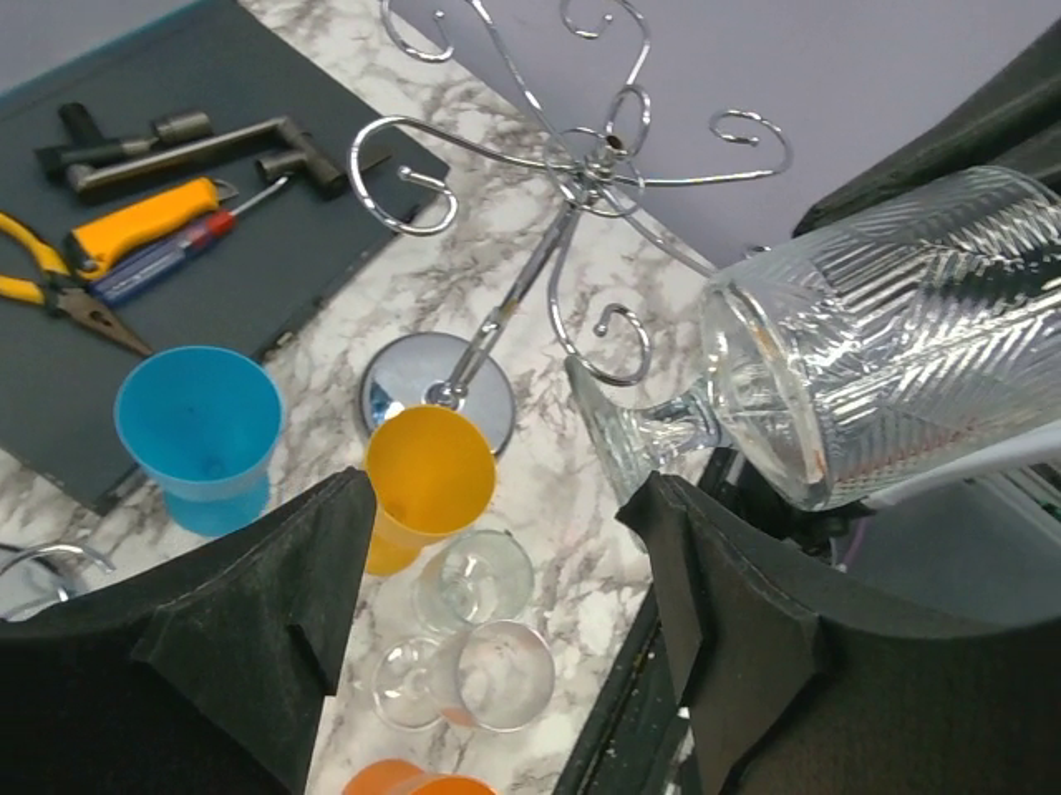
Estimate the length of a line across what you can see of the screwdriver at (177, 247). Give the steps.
Real span ≈ 19.2 cm
Endpoints: (96, 297), (289, 180)
Apparent span = √((289 - 96)² + (297 - 180)²) = 226 px
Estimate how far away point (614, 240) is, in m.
0.773
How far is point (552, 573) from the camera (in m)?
0.580
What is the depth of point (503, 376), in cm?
63.5
